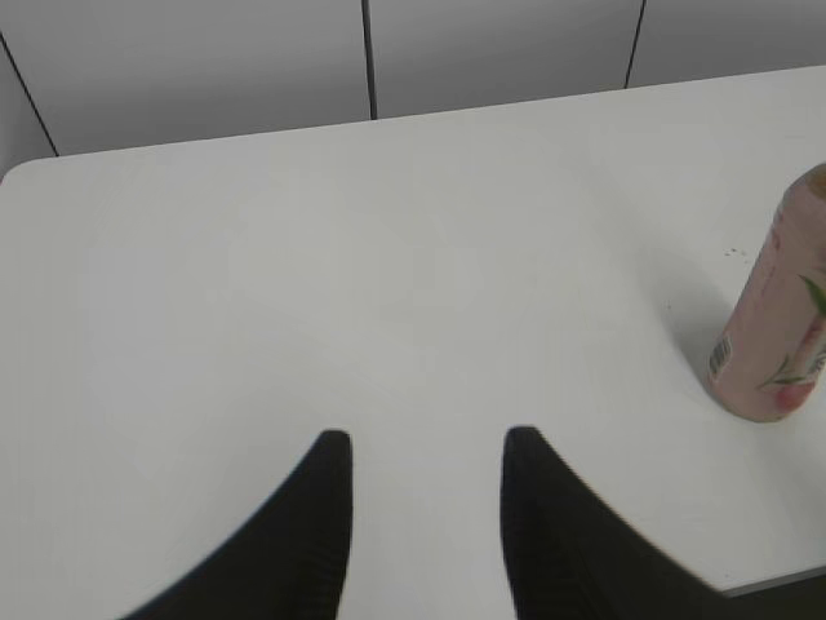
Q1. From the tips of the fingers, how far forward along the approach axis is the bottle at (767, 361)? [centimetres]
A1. 27

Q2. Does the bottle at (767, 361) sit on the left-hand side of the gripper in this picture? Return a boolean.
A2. False

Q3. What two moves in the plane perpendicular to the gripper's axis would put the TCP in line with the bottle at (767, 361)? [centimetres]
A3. right by 22, down by 11

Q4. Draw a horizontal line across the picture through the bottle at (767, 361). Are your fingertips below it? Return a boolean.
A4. True

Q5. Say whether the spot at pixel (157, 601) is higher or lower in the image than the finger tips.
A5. Lower

